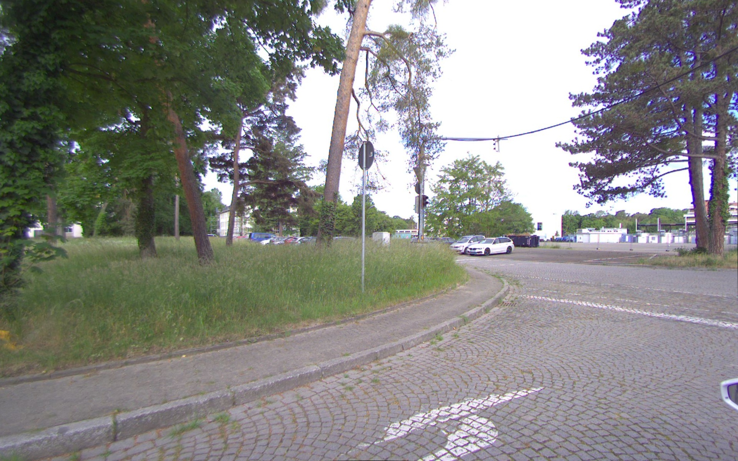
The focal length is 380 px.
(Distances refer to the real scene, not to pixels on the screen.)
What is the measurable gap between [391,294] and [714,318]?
19.8 feet

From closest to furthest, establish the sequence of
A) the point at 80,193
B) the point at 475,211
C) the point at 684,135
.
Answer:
the point at 80,193 → the point at 684,135 → the point at 475,211

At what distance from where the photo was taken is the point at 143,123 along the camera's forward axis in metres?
6.37

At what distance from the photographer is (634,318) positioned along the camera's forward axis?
22.9 ft

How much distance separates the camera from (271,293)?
6.56 meters

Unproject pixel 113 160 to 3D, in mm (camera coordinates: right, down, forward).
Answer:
(-9765, -2653, 14278)

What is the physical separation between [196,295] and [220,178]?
27.8m

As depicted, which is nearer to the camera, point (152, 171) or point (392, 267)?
point (392, 267)

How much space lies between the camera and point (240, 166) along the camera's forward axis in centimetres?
3081

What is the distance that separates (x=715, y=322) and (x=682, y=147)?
23.0 meters

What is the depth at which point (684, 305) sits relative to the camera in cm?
816

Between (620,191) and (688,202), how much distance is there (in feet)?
13.3

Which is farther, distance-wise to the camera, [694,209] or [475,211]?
[475,211]

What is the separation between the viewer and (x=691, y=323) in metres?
6.64

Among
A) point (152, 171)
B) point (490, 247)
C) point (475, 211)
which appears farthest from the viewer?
point (475, 211)

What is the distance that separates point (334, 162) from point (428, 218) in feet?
92.3

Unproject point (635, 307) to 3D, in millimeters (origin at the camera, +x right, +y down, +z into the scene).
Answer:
(5748, 1548, 8265)

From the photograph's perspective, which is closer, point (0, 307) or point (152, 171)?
point (0, 307)

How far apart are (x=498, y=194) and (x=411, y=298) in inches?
1453

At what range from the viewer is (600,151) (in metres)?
24.5

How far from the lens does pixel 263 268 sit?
871cm

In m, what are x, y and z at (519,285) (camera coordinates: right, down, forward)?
(4.70, 1.60, 12.04)

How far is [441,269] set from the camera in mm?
11514
